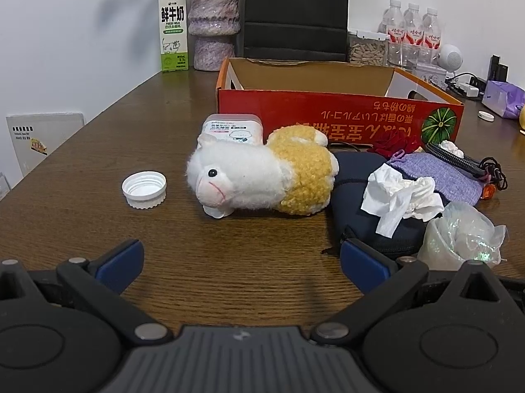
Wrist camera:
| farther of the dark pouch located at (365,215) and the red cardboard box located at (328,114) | red cardboard box |
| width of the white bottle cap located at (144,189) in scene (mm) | 41 |
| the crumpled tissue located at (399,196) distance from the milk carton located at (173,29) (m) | 0.746 |
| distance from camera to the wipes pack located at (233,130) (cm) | 31.6 |
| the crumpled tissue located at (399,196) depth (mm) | 182 |
